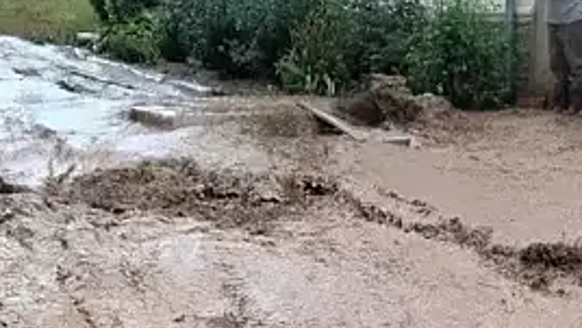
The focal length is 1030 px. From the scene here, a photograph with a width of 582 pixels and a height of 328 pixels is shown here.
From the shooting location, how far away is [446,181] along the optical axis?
7.17 m

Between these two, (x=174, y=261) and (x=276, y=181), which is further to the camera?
(x=276, y=181)

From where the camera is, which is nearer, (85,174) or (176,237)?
(176,237)

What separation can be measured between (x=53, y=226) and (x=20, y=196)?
778mm

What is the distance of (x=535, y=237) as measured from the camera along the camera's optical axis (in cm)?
586

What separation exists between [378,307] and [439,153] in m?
3.34

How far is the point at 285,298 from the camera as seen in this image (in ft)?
16.2

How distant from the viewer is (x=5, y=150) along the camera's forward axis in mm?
8167

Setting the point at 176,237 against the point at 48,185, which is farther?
the point at 48,185

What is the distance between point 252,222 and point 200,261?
2.63ft

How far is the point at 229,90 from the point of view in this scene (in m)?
11.9

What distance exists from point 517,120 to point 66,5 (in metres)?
13.8

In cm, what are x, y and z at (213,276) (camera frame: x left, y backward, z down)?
(38, -525, 57)

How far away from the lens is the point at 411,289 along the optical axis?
16.6 feet

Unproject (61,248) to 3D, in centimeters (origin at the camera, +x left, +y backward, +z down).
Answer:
(122, -573, 46)

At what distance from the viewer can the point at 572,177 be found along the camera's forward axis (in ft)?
23.5

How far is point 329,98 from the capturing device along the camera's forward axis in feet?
33.1

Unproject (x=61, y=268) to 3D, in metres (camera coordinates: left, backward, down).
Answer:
(1.15, -5.40, 0.53)

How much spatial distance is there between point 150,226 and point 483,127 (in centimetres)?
380

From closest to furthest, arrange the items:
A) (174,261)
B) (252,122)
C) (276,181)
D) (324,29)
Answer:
(174,261) < (276,181) < (252,122) < (324,29)

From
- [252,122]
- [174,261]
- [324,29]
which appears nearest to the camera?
[174,261]

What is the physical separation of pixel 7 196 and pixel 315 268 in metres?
2.42

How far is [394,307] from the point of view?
482 cm
